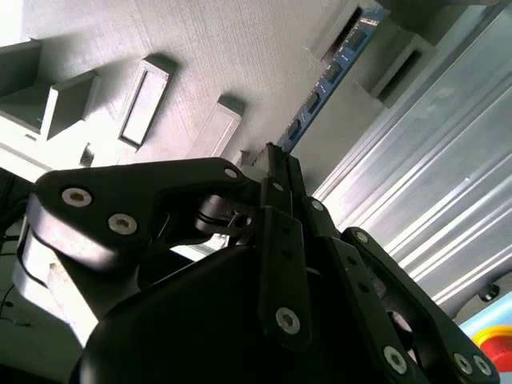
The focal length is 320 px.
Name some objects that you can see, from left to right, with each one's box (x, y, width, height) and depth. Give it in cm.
gray rectangular slot block: [0, 40, 42, 58], 17.4 cm
gray rectangular slot block: [118, 55, 59, 95], 17.8 cm
gray rectangular slot block: [306, 0, 70, 60], 15.4 cm
gray rectangular slot block: [364, 31, 72, 77], 15.7 cm

